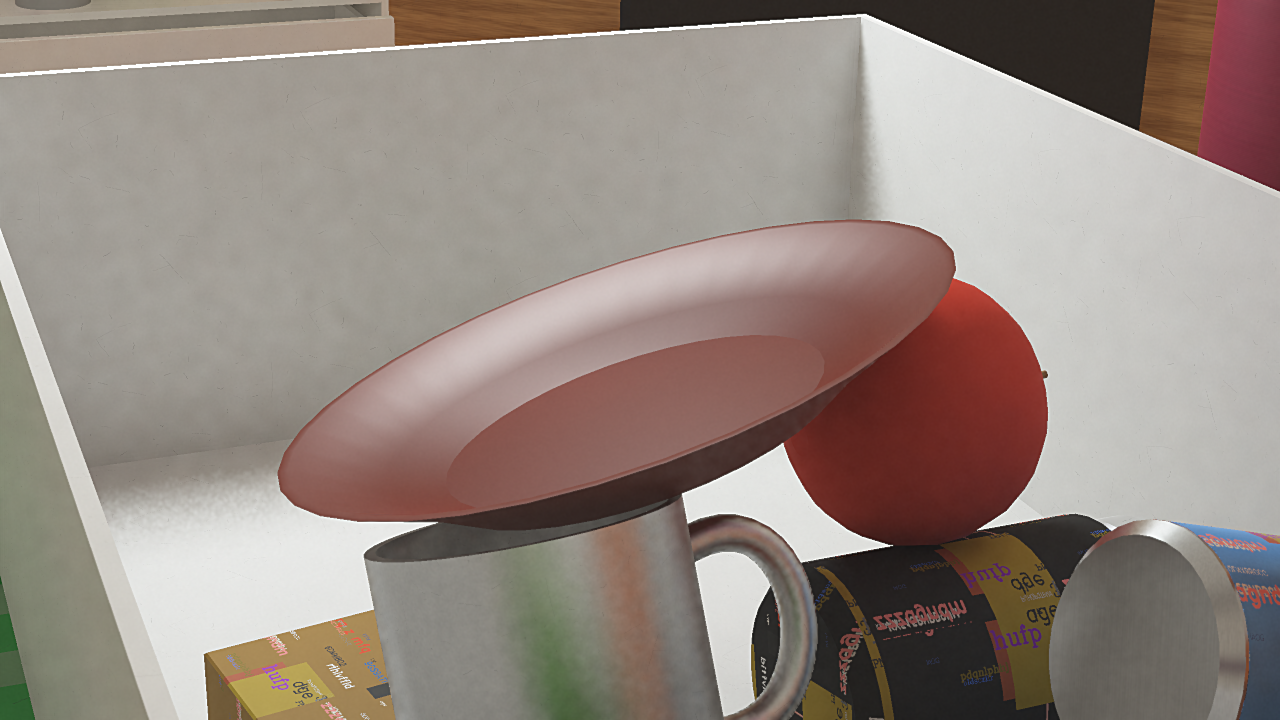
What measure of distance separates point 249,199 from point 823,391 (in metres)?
0.409

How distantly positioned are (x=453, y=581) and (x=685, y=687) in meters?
0.063

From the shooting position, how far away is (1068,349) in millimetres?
767

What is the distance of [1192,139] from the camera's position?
2895 millimetres

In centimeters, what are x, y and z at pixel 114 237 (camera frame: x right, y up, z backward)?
(-21.0, 4.9, -78.9)

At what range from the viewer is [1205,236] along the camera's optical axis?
2.234 feet

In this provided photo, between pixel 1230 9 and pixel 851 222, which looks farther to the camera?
pixel 1230 9

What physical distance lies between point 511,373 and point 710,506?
21.8 cm

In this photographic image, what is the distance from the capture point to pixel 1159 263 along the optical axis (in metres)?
0.707

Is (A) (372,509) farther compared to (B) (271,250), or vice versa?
(B) (271,250)

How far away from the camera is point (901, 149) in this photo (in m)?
0.867

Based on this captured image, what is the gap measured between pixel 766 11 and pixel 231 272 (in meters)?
1.677

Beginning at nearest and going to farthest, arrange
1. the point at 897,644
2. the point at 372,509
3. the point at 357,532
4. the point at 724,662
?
1. the point at 372,509
2. the point at 897,644
3. the point at 724,662
4. the point at 357,532

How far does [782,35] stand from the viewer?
873 millimetres

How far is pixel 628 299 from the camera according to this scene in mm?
615

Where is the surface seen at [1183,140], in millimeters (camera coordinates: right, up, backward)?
(799, 323, -2901)

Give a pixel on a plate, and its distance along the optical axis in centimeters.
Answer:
(620, 380), 57.9 centimeters

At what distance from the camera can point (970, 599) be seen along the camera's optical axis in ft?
1.885
